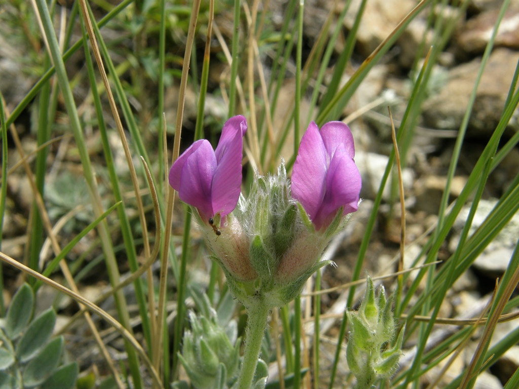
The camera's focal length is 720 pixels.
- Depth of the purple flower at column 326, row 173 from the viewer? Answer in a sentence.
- In this image, the depth of the purple flower at column 326, row 173 is roughly 12.8 cm.
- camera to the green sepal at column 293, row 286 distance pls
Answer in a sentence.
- From the viewpoint of this photo, the green sepal at column 293, row 286 is 13.1 cm away.
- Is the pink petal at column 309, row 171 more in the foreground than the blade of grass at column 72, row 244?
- Yes
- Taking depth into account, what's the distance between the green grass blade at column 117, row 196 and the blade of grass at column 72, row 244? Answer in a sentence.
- As the crow flies, the green grass blade at column 117, row 196 to the blade of grass at column 72, row 244 is 1.5 cm.
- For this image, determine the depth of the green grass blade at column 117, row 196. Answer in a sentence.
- The range from the camera to the green grass blade at column 117, row 196 is 16.2 cm.
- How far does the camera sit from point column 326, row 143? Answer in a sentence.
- Point column 326, row 143 is at a depth of 13.2 cm.
